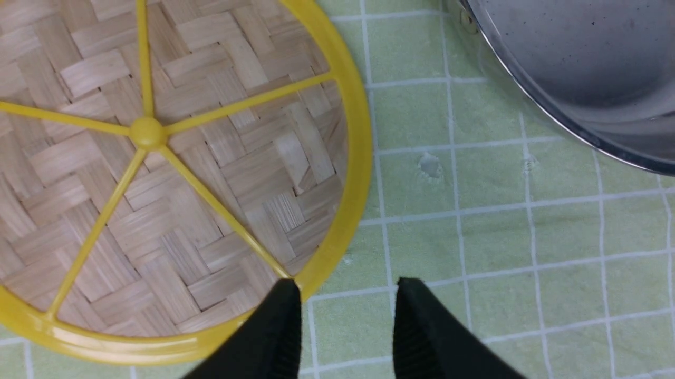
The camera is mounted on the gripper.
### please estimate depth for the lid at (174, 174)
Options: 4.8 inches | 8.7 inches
8.7 inches

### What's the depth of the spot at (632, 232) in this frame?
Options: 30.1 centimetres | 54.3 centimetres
30.1 centimetres

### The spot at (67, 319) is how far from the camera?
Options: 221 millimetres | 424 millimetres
221 millimetres

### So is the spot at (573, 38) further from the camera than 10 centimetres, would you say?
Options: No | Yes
Yes

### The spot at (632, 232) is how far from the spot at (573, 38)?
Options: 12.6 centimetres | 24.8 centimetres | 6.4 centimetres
12.6 centimetres

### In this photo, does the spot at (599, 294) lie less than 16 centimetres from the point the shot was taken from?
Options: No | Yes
No

